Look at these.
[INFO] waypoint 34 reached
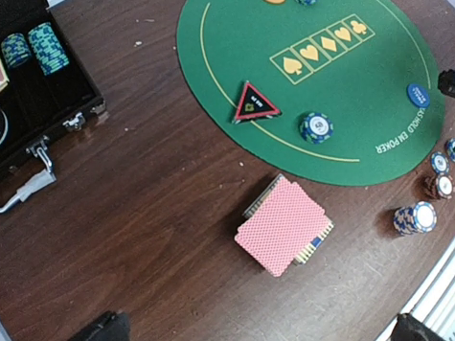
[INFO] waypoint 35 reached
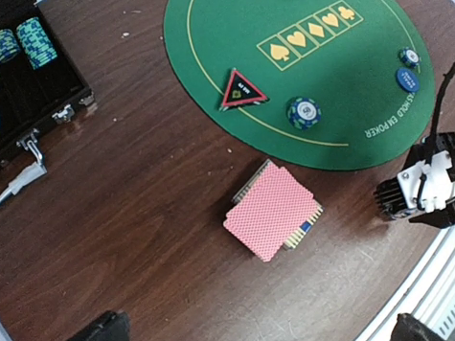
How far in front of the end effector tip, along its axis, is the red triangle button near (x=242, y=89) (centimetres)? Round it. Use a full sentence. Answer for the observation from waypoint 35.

The gripper's remaining advance to be level with the red triangle button near (x=242, y=89) is 36 cm.

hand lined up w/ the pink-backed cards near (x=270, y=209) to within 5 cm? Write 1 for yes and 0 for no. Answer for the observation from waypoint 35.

0

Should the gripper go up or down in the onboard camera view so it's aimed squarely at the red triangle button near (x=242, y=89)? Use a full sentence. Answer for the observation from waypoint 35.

Per the wrist feed, pointing the jaws at the red triangle button near (x=242, y=89) needs a move up.

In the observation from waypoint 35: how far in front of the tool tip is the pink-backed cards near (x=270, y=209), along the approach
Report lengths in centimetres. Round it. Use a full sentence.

The fingertips would draw even with the pink-backed cards near (x=270, y=209) after a forward move of 24 cm.

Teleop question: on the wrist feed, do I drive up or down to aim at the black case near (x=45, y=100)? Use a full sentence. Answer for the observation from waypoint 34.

From the wrist cam's viewpoint, getting the tool on the black case near (x=45, y=100) means going up.

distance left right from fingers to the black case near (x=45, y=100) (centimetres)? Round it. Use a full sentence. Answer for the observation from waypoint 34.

In the left-right direction, the black case near (x=45, y=100) is displaced from the claw by 28 cm to the left.

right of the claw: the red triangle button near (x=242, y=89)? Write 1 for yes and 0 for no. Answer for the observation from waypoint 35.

0

